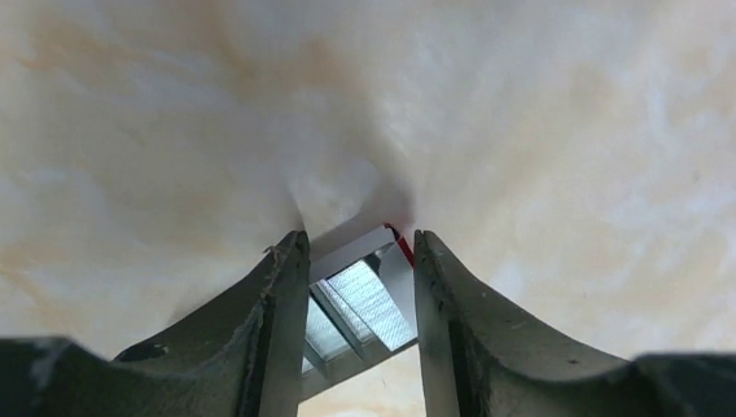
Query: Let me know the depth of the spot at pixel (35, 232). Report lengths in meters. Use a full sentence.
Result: The camera is separated from the spot at pixel (35, 232) by 0.134 meters.
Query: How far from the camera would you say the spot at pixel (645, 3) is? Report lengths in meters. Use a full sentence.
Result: From the look of it, the spot at pixel (645, 3) is 0.136 meters from the camera.
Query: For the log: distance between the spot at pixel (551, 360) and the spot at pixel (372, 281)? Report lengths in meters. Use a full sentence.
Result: Measured in 3D, the distance from the spot at pixel (551, 360) to the spot at pixel (372, 281) is 0.095 meters.
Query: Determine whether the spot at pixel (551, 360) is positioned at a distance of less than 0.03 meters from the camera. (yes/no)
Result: no
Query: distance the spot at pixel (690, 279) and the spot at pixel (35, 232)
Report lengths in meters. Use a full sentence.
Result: The vector from the spot at pixel (690, 279) to the spot at pixel (35, 232) has a length of 0.204 meters.
